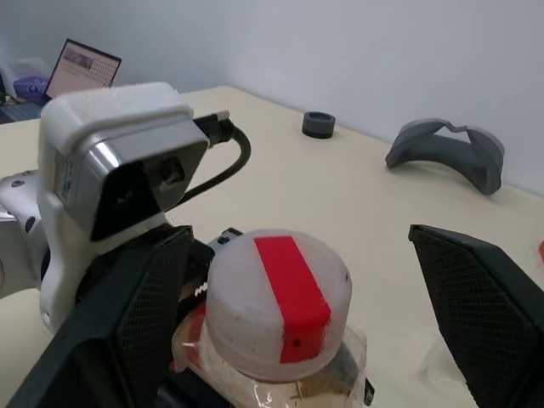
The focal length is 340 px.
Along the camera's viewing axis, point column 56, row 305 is 0.134 m out.
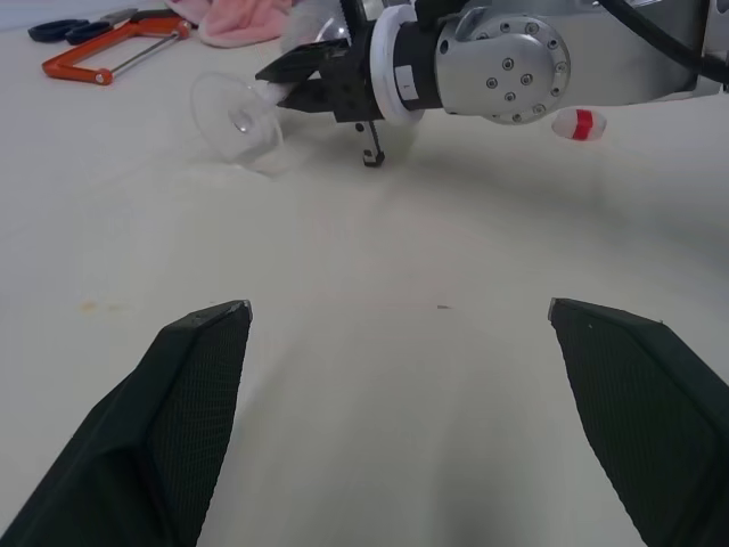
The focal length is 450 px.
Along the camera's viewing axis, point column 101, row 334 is 0.194 m out.
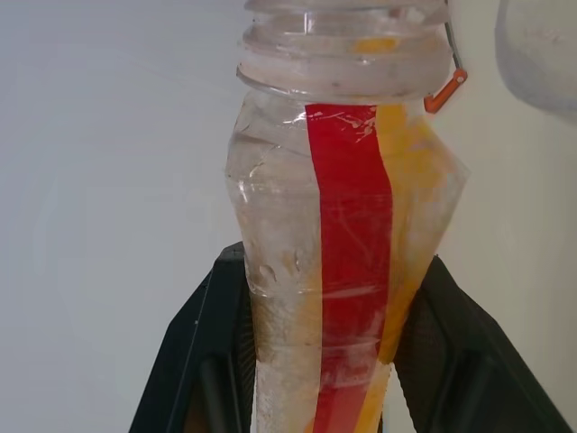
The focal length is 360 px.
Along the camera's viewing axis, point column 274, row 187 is 0.061 m out.
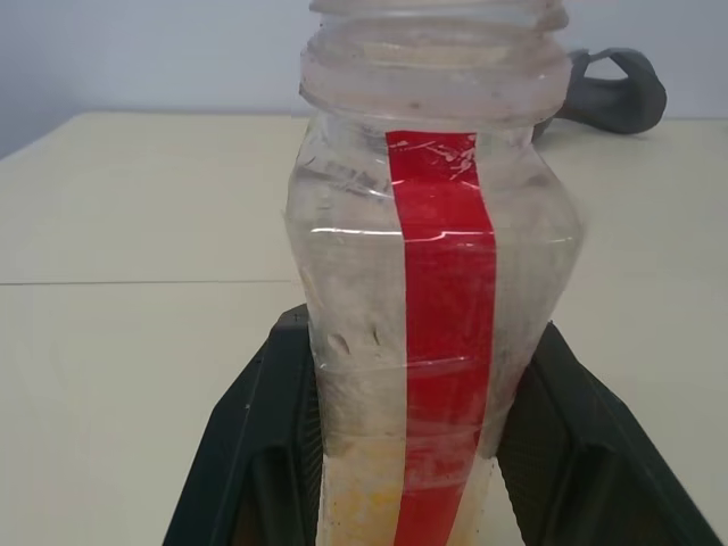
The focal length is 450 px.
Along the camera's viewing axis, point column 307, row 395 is 0.064 m out.
